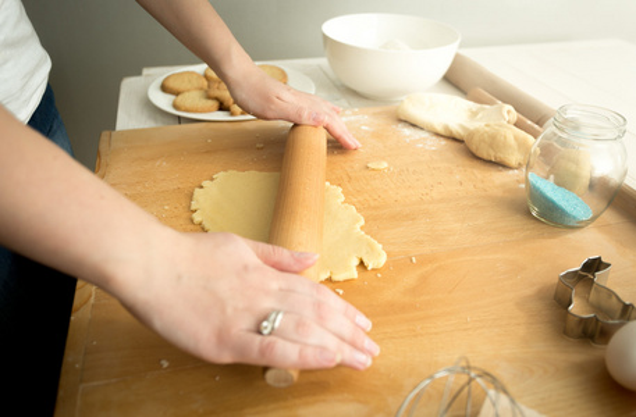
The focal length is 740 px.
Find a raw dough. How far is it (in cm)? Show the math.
Pixel: (258, 211)
Edge pixels: (195, 189), (386, 255)
Size in pixels = √((386 - 195)² + (255 - 189)²) = 202 px
True size ≈ 22.3 cm
Depth = focal length · true size / size in pixels = 740 · 22.3 / 202 = 81.7 cm
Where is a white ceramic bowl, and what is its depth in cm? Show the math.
Pixel: (388, 53)
Edge pixels: (324, 50), (454, 56)
Size in pixels = √((454 - 324)² + (56 - 50)²) = 130 px
True size ≈ 18.4 cm
Depth = focal length · true size / size in pixels = 740 · 18.4 / 130 = 104.7 cm
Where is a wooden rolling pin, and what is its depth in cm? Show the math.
Pixel: (301, 209)
Edge pixels: (281, 384), (306, 125)
Size in pixels = √((306 - 281)² + (384 - 125)²) = 260 px
True size ≈ 27.9 cm
Depth = focal length · true size / size in pixels = 740 · 27.9 / 260 = 79.4 cm
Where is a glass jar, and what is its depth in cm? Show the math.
Pixel: (576, 166)
Edge pixels: (551, 224), (601, 107)
Size in pixels = √((601 - 551)² + (224 - 107)²) = 127 px
True size ≈ 13.8 cm
Depth = focal length · true size / size in pixels = 740 · 13.8 / 127 = 80.4 cm
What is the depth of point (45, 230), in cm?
58.2
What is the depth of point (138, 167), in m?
0.91
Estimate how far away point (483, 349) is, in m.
0.68
